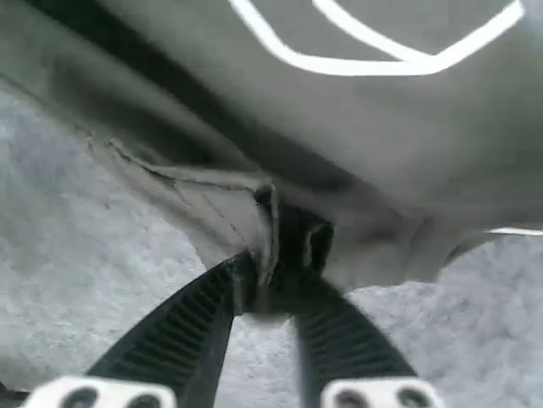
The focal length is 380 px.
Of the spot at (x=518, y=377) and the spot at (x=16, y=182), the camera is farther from the spot at (x=518, y=377).
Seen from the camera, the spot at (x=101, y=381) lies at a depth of 7.4 cm.
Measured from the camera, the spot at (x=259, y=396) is 25.4 cm away.
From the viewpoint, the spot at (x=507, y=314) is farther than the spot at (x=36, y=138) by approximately 4.2 cm.
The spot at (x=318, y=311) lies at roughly 10.4 cm from the camera.
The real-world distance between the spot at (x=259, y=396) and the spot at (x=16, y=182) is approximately 19.2 cm.
